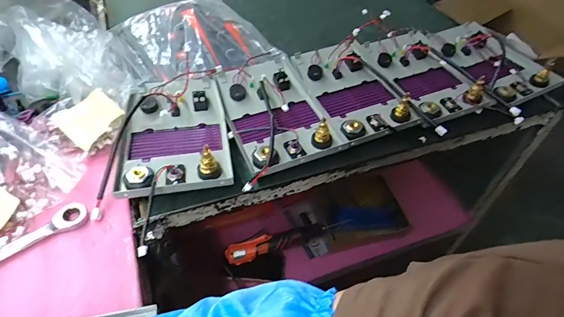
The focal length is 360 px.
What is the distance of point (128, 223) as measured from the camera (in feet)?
1.489

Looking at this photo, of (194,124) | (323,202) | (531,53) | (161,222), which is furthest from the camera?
(531,53)

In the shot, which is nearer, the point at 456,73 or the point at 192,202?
the point at 192,202

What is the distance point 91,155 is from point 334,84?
16.54 inches

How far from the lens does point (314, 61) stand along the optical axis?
67.6 centimetres

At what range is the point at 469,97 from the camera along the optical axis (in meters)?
0.628

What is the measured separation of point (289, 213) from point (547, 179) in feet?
2.008

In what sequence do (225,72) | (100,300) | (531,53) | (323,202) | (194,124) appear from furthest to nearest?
(531,53) > (323,202) > (225,72) > (194,124) > (100,300)

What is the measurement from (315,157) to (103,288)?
31.1 cm

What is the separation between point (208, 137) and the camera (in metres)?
0.557

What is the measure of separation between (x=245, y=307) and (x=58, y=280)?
0.256 metres

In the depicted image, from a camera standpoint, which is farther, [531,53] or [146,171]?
[531,53]

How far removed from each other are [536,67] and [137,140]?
28.23 inches

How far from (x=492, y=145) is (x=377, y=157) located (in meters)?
0.443

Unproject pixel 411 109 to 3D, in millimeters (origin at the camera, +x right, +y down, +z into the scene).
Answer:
(211, -79, 586)

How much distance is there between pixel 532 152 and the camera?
72.2 cm

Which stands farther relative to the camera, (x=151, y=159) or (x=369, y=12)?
(x=369, y=12)

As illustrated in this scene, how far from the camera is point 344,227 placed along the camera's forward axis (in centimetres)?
91.8

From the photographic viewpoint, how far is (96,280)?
404mm

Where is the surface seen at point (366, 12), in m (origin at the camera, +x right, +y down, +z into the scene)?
(0.177, -0.306, 0.755)

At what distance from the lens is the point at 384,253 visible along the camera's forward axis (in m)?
0.906

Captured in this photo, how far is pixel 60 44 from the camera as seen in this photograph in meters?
0.568

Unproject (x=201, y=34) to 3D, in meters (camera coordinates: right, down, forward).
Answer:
(-0.148, -0.229, 0.663)
